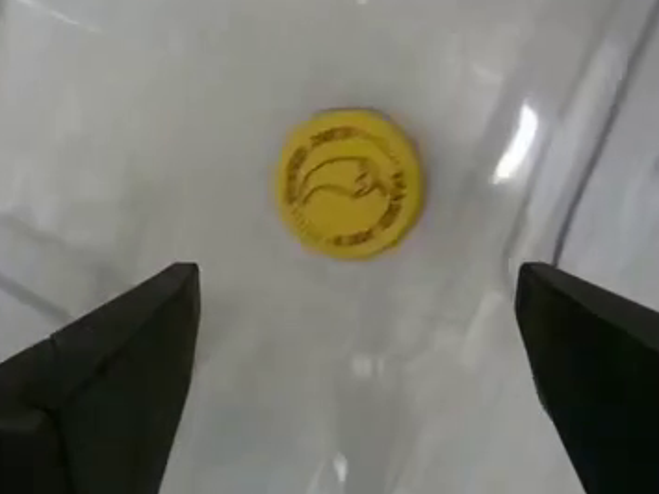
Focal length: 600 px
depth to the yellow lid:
186 millimeters
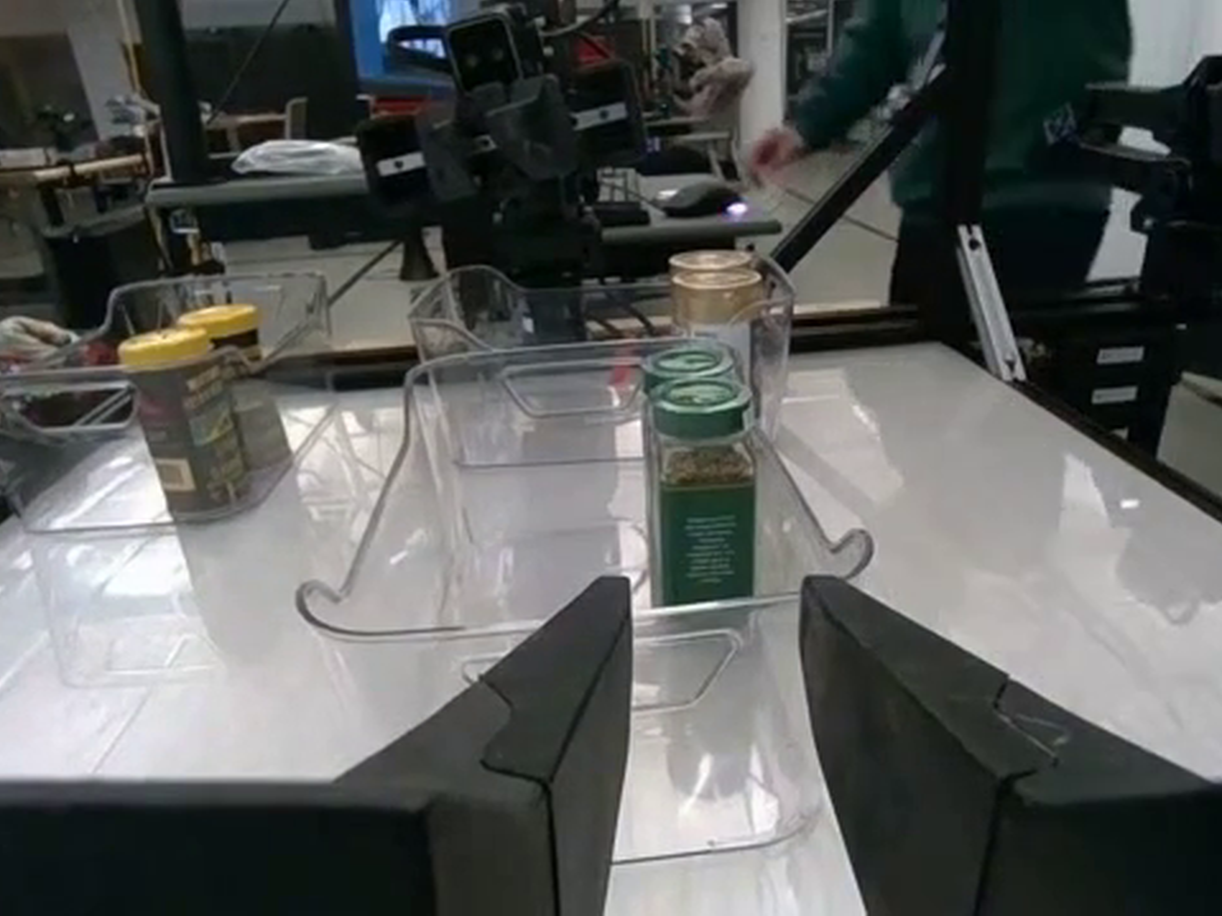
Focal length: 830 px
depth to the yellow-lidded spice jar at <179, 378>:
488 millimeters
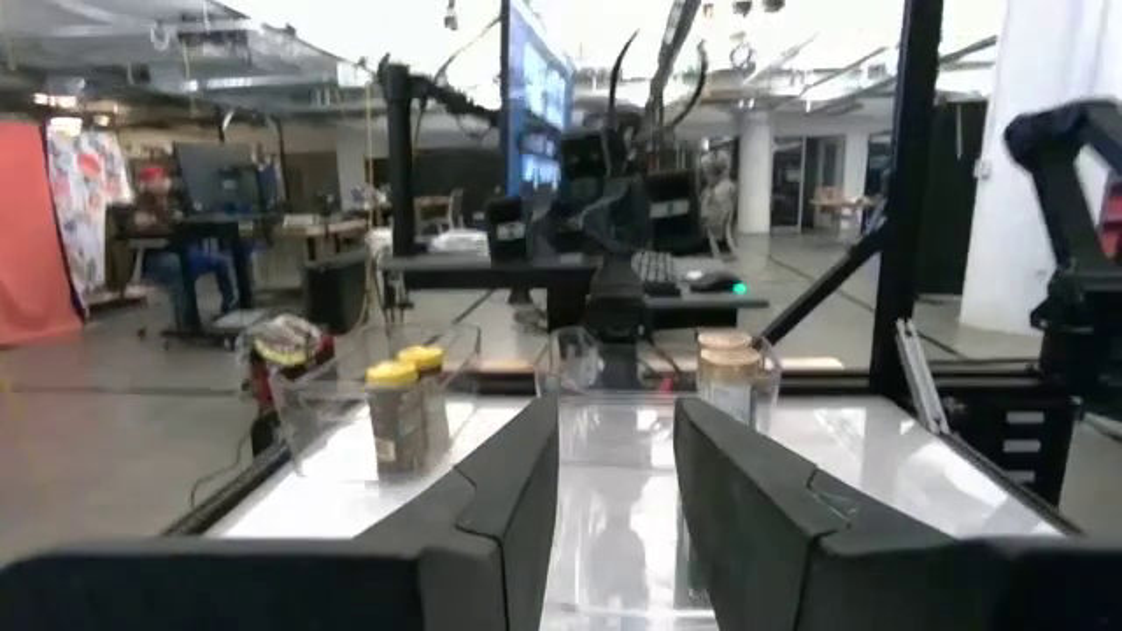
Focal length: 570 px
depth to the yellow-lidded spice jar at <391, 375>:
574 millimeters
